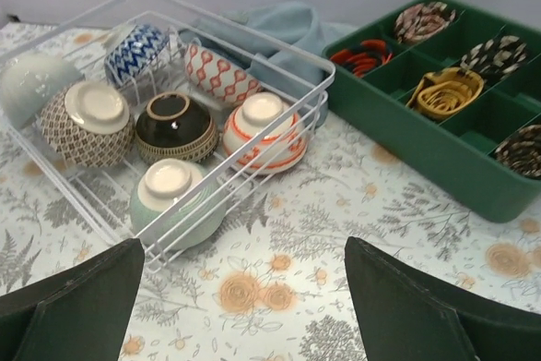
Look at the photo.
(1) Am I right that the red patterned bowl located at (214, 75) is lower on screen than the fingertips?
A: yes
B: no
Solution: B
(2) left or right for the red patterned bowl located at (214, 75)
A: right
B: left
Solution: B
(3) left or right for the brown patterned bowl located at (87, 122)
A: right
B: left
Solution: B
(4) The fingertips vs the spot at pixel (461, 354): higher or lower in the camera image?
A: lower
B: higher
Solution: B
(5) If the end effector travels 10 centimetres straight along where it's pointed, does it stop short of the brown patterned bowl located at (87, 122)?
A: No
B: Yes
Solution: B
